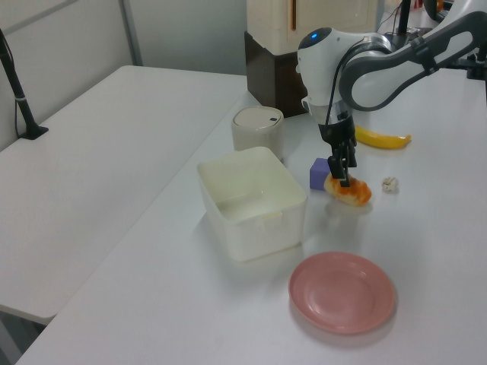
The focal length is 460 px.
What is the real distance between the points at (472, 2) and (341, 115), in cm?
30.4
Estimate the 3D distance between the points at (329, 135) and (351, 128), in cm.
5.1
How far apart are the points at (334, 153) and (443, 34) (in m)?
0.333
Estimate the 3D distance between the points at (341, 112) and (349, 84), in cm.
13.4
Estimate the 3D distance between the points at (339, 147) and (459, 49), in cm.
31.5
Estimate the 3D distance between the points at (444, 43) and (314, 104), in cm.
27.4
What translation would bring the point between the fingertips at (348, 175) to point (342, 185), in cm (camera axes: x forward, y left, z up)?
-3.6, 2.2, -2.3
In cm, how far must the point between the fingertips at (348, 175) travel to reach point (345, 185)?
4.8
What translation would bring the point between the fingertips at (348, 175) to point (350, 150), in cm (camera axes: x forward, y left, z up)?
-0.4, -0.3, 5.7
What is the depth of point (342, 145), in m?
1.018
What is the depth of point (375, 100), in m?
0.821
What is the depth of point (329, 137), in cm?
99.8
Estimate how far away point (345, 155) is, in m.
1.028
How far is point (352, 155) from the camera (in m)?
1.098
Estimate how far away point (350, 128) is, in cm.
98.9
